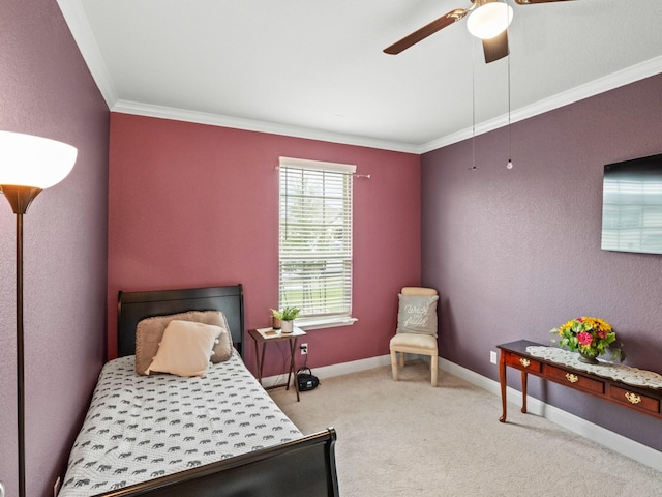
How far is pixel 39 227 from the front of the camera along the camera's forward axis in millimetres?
1511

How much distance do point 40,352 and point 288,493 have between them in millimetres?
1201

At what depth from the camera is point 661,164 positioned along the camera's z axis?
2256mm

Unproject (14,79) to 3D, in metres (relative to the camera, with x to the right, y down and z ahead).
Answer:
(-1.11, -0.60, 1.25)

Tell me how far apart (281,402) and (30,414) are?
214cm

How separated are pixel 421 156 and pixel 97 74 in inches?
134

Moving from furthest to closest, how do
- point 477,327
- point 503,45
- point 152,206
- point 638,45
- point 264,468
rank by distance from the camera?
point 477,327
point 152,206
point 638,45
point 503,45
point 264,468

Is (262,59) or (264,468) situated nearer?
(264,468)

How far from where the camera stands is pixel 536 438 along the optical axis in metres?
2.69

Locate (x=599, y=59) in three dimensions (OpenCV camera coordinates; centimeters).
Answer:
(172, -121, 227)

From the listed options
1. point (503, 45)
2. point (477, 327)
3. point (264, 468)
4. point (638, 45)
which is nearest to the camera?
point (264, 468)

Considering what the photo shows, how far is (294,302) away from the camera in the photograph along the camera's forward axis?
3752mm

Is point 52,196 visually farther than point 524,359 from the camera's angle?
No

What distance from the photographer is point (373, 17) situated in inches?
72.6

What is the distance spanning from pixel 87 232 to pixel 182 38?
1.35 m

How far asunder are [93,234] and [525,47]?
10.1 feet

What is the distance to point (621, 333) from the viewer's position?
2.52m

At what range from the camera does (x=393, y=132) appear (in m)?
3.79

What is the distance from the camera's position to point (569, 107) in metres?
2.82

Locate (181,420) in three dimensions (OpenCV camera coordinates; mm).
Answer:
(-797, 918, 1886)

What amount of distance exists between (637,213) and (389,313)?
8.30ft

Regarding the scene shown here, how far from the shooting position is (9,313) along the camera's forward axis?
48.6 inches
